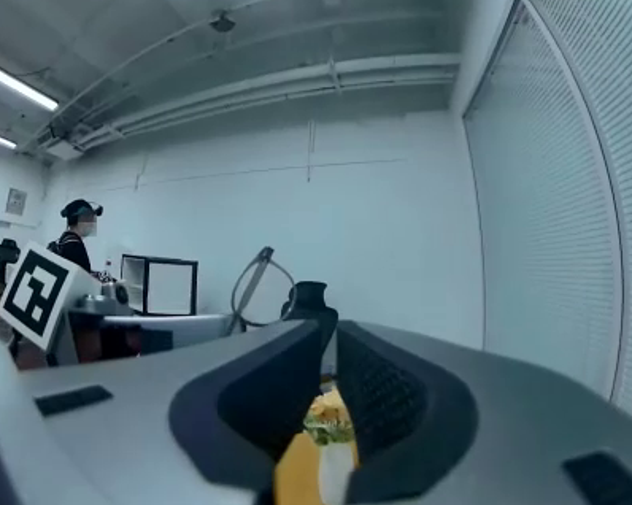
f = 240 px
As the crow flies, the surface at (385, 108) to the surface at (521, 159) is 1.5m.
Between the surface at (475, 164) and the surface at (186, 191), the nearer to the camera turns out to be the surface at (475, 164).
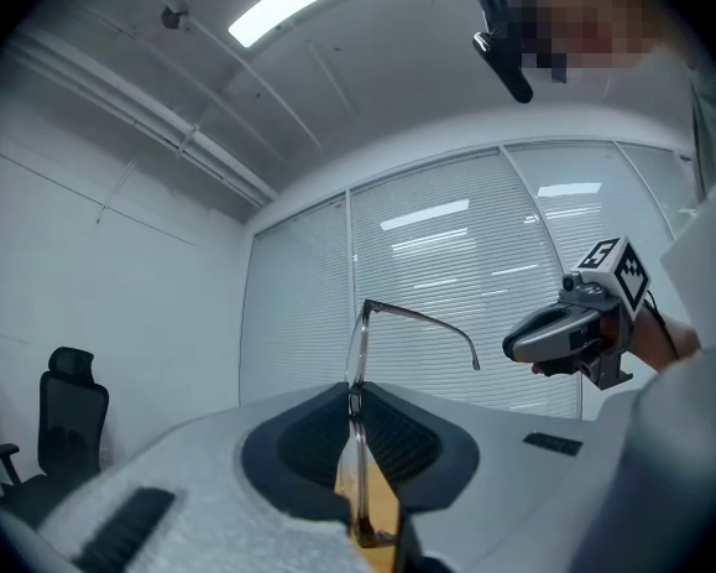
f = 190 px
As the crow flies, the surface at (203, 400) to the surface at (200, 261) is 1.2m.
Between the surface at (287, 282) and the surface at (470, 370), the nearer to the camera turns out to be the surface at (470, 370).
